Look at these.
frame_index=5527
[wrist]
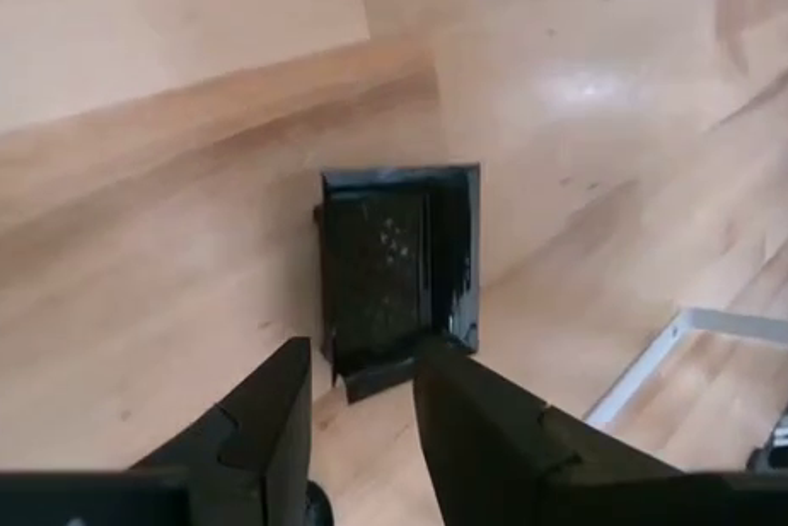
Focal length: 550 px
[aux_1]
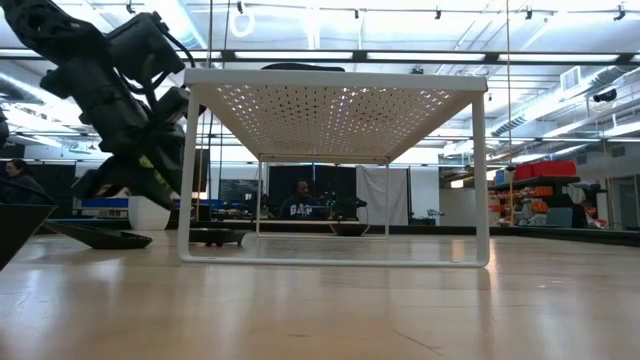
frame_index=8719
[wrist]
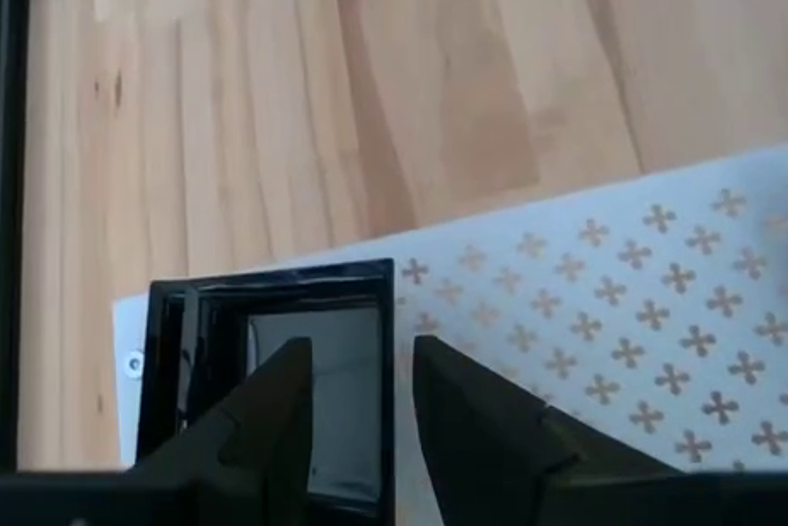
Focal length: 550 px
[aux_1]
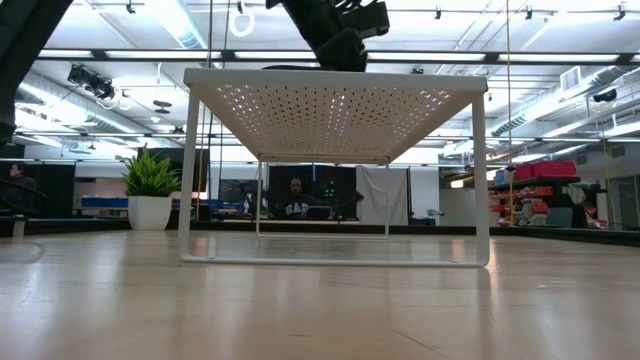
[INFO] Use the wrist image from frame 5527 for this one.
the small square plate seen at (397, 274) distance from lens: 16.3 centimetres
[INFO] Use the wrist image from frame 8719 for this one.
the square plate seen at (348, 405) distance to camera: 13.4 centimetres
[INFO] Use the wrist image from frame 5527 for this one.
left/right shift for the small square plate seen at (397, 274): 1.4 centimetres to the right
